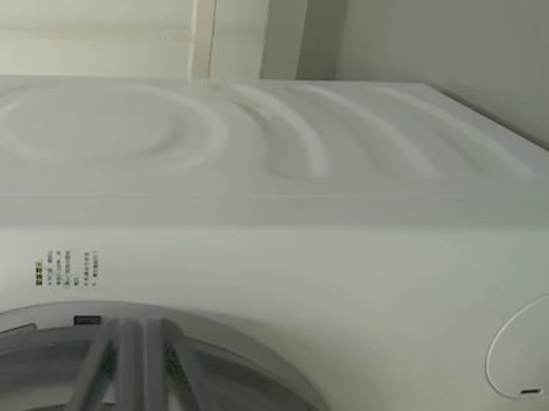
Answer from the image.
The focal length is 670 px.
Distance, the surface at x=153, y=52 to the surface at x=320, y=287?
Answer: Approximately 748 millimetres.
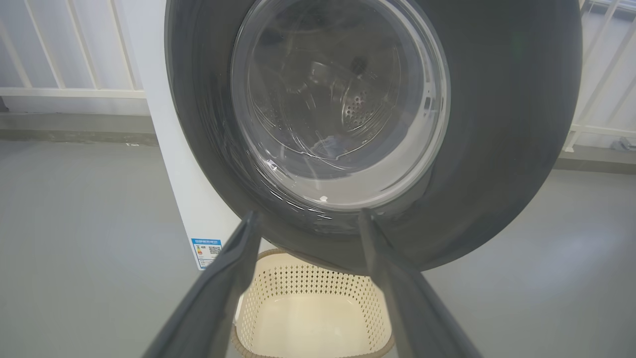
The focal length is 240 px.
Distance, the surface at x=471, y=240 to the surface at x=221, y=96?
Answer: Approximately 380 millimetres.
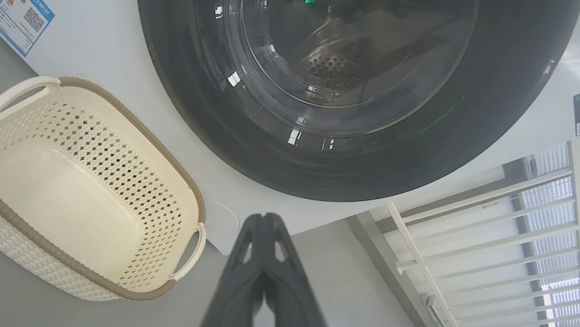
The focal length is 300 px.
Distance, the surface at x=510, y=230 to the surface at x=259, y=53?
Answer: Approximately 1698 millimetres.
